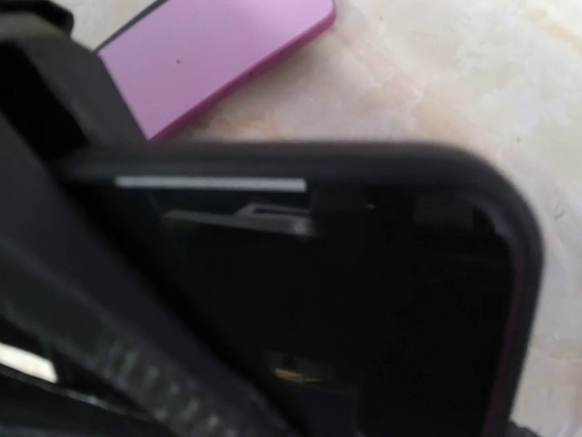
whats closer to the camera the spot at <375, 29> or the spot at <195, 312>
Use a full sentence. Out of the spot at <375, 29> and the spot at <195, 312>, closest to the camera is the spot at <195, 312>.
The spot at <60, 81> to the spot at <352, 239>, how far? No need to be exact. Reply in plain English. Straight-line distance, the spot at <60, 81> to the spot at <352, 239>: 51 millimetres.
Which of these is closer to the viewer: the spot at <570, 326> or the spot at <352, 239>? Use a full sentence. In the depth comparison of the spot at <570, 326> and the spot at <352, 239>, the closer one is the spot at <352, 239>.
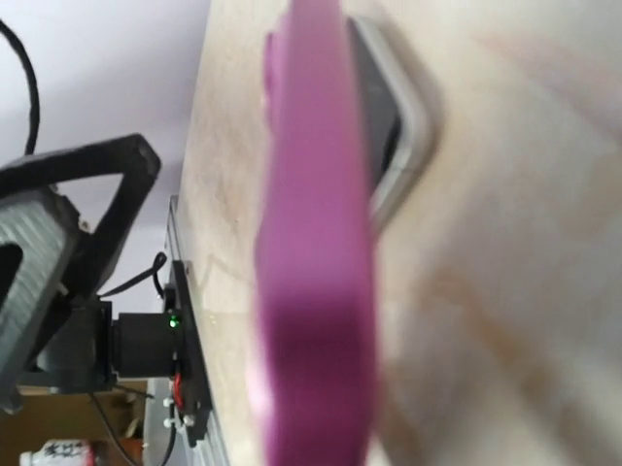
whats closer to the camera the spot at <210, 284> or the spot at <547, 216>
Use a full sentence. Out of the spot at <210, 284> and the spot at <547, 216>, closest to the camera is the spot at <547, 216>.
The spot at <189, 159> to the spot at <618, 234>, how far? No need to be exact. Reply in plain English. Straight-line distance, the spot at <189, 159> to the spot at <618, 234>: 476 millimetres.
Which of these is closer to the viewer: the spot at <618, 234> or the spot at <482, 430>? Use a full sentence. In the depth comparison of the spot at <618, 234> and the spot at <482, 430>, the closer one is the spot at <618, 234>.
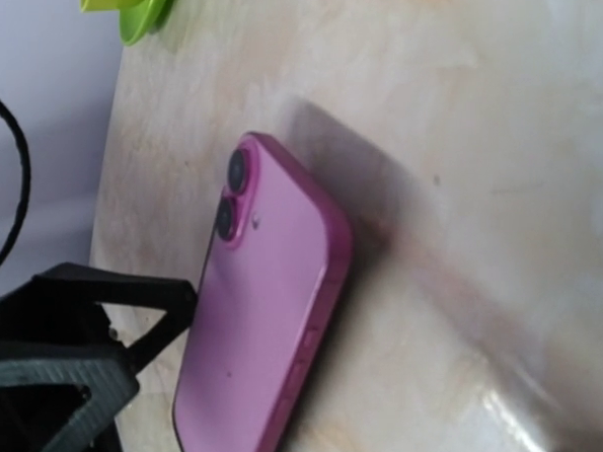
whats closer to the camera the spot at <586, 25> or the spot at <80, 242>
Use a full sentence. Out of the spot at <586, 25> and the spot at <80, 242>, closest to the camera is the spot at <586, 25>.
The spot at <359, 196> to the spot at <368, 22>, how far? No need to be exact. Reply in plain English. Straight-line distance, the spot at <359, 196> to the spot at <368, 22>: 52 millimetres.
Which of these is closer to the viewer: the spot at <359, 196> or the spot at <596, 276>? Use a full sentence. In the depth comparison of the spot at <359, 196> and the spot at <596, 276>, the closer one is the spot at <596, 276>.
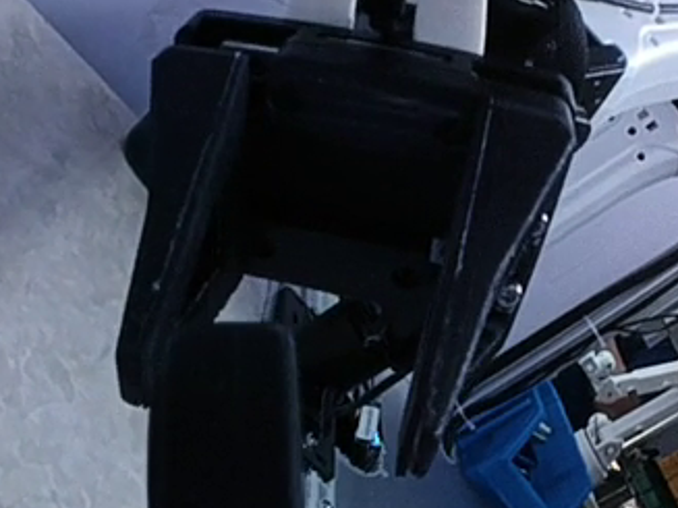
whats closer to the camera the spot at <204, 115> or the spot at <98, 173>
Use a full sentence. Out of the spot at <204, 115> and the spot at <98, 173>, closest to the camera is the spot at <204, 115>.
The spot at <453, 488> to the spot at <204, 115>, how far? No need to be exact. Reply in plain English. Straight-line distance, the spot at <453, 488> to the spot at <204, 115>: 654 millimetres.
Which of these is closer to the viewer: the spot at <394, 266> or the spot at <40, 171>? Use a full sentence. In the depth comparison of the spot at <394, 266> and the spot at <40, 171>, the closer one is the spot at <394, 266>.
